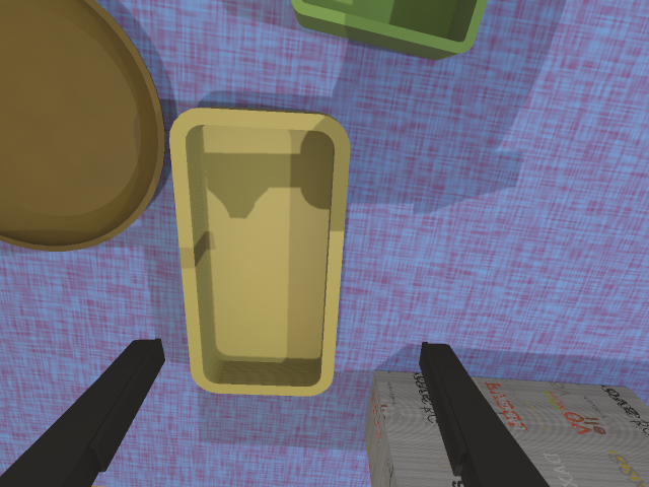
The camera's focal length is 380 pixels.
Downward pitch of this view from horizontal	69 degrees
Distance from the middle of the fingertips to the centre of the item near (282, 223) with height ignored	23 mm
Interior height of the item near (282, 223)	22 mm
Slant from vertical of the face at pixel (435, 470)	0 degrees
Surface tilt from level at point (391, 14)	0 degrees
